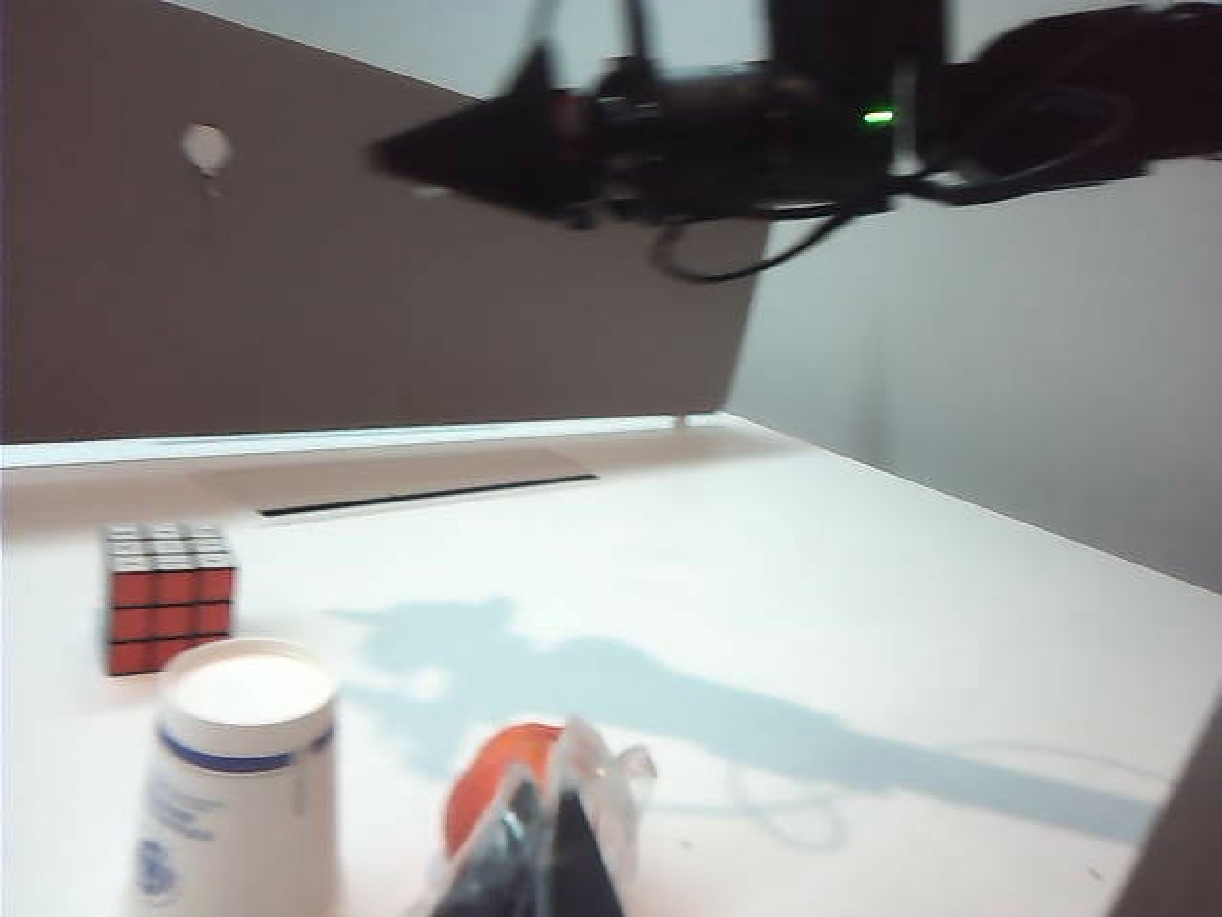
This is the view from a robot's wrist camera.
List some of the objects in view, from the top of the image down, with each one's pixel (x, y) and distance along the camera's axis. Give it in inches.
rubik's cube: [170, 585], 17.1 in
white paper cup: [239, 818], 10.6 in

